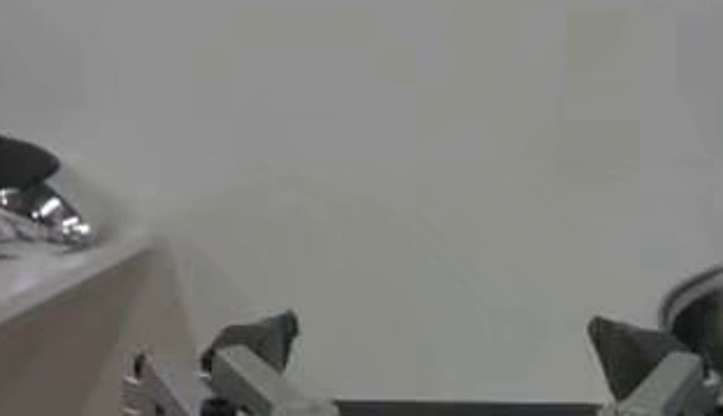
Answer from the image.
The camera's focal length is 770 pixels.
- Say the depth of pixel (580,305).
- 0.714 meters
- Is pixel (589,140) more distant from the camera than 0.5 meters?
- Yes
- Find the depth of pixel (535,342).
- 0.732 meters
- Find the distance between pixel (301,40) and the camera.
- 0.741 meters
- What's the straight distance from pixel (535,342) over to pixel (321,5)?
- 0.382 meters
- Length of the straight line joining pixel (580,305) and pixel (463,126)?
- 0.200 meters
